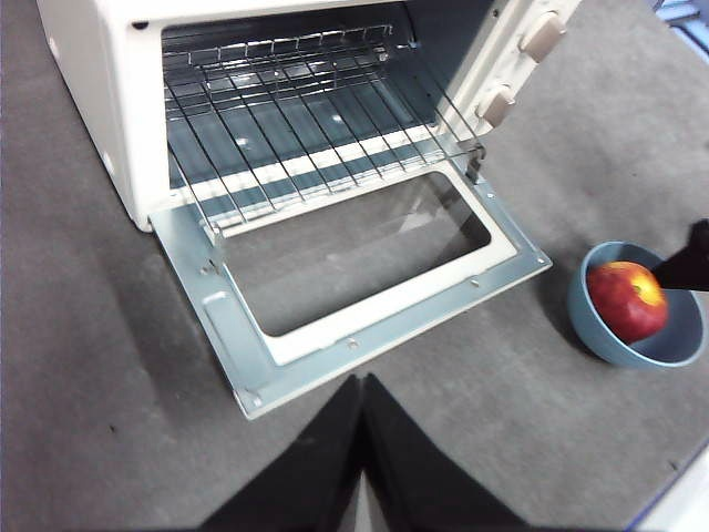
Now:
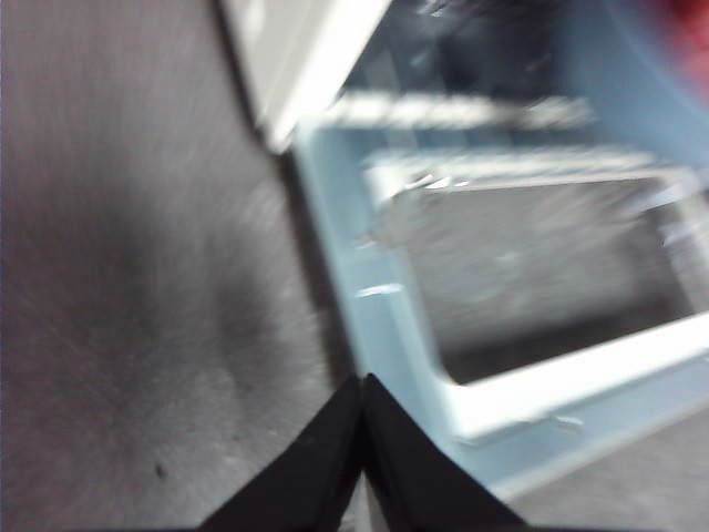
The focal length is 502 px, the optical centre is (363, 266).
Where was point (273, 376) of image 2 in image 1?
[173, 365]
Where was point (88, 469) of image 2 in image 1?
[71, 435]
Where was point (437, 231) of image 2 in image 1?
[275, 252]
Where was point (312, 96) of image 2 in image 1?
[149, 201]
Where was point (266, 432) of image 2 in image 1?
[174, 396]
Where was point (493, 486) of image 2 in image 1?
[303, 387]
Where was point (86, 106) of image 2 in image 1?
[30, 241]
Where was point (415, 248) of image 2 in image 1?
[261, 267]
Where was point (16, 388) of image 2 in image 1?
[23, 402]
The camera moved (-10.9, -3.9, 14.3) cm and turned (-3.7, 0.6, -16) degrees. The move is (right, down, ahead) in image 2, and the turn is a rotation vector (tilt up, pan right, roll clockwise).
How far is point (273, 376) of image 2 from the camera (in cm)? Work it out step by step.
Same point in image 1: (173, 365)
Lens distortion: small
Corrected for the turn = (173, 365) rotated by (3.7, -0.6, 16) degrees = (153, 276)
Disparity in x = 153 - 273 = -120 px
Pixels from centre = 153 - 363 = -210 px
Depth = (focal length * move right - pixels from centre * move ahead) / disparity = (502 * (-10.9) - (-210) * 14.3) / (-120) = (-5471.8 - (-3003)) / (-120) = -2468.8 / (-120) = 20.6 cm
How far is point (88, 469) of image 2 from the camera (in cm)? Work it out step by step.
Same point in image 1: (71, 435)
Lens distortion: small
Corrected for the turn = (71, 435) rotated by (3.7, -0.6, 16) degrees = (38, 315)
Disparity in y = 315 - 469 = -154 px
Pixels from centre = 315 - 266 = 49 px
Depth = (focal length * move down - pixels from centre * move ahead) / disparity = (502 * (-3.9) - 49 * 14.3) / (-154) = (-1957.8 - 700.7) / (-154) = -2658.5 / (-154) = 17.3 cm
